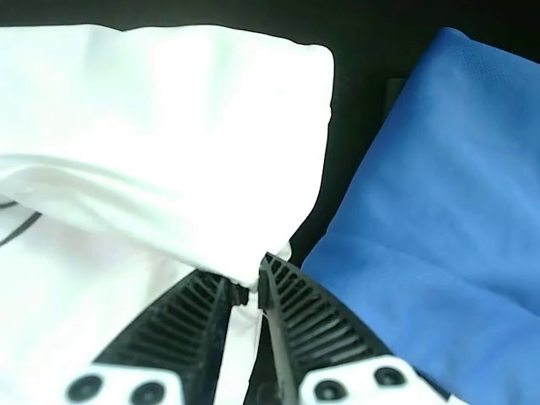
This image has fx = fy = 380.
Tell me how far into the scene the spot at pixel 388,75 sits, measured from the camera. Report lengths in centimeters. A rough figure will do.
23
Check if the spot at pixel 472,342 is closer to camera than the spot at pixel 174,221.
no
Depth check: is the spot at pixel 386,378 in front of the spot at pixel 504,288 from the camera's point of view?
yes
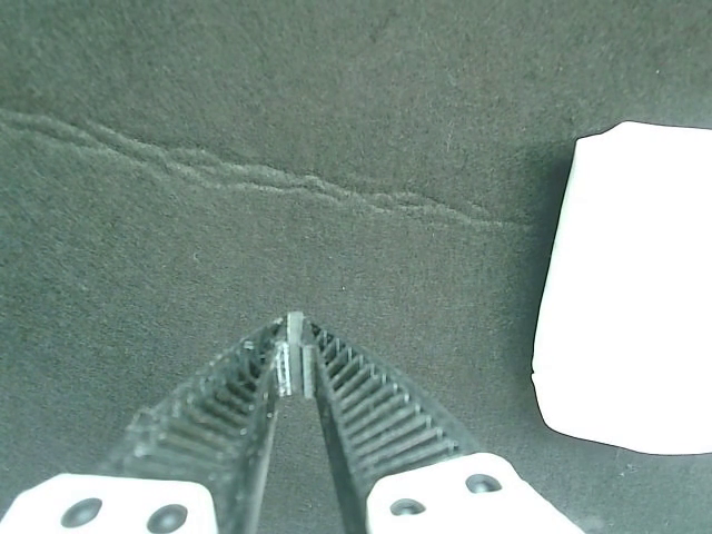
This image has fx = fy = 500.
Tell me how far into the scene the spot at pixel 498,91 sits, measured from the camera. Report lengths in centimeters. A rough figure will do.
20
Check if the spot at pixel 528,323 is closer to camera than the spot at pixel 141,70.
no
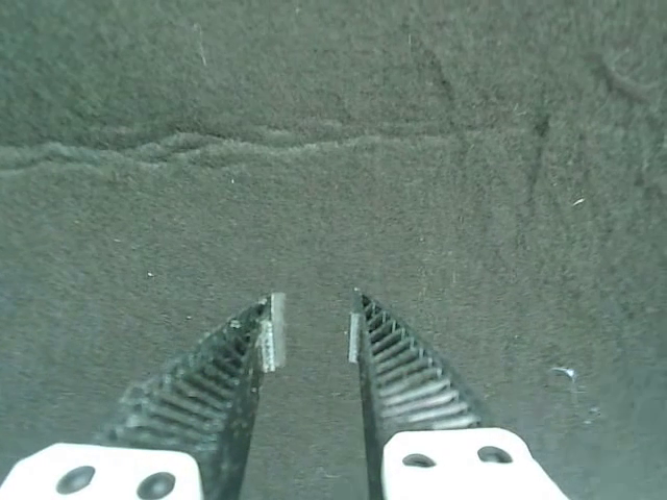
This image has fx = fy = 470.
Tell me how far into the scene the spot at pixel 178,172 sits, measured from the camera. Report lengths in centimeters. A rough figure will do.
16
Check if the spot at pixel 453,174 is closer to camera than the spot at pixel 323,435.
yes
